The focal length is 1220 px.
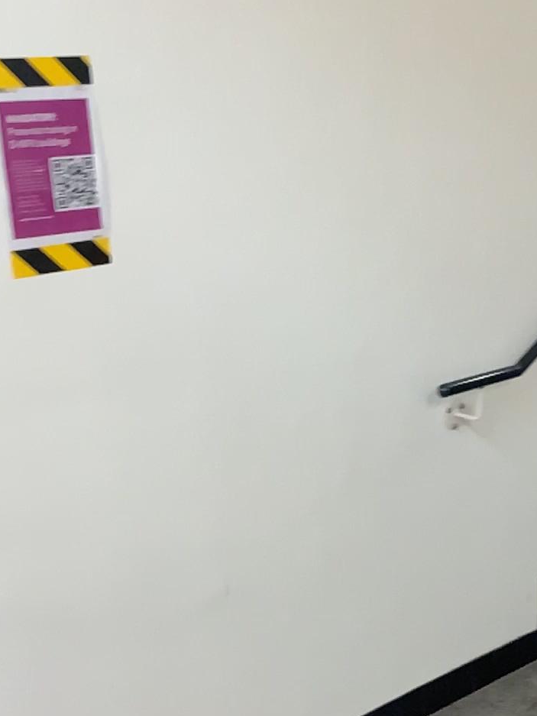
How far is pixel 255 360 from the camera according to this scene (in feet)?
8.58

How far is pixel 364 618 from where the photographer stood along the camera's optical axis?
294 centimetres

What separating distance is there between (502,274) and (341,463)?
707mm

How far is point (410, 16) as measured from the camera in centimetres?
281

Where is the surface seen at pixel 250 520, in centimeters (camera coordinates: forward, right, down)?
(265, -4, 36)

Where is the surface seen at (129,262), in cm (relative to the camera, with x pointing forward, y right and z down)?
(238, -27, -18)

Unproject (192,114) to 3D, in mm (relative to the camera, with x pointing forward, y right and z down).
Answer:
(2437, -147, -474)

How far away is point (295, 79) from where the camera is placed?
8.55 feet

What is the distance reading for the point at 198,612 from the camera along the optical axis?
8.48 feet

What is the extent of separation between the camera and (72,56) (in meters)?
2.24

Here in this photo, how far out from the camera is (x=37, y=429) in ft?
7.48

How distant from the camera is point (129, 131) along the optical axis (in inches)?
92.3

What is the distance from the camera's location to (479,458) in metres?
3.16
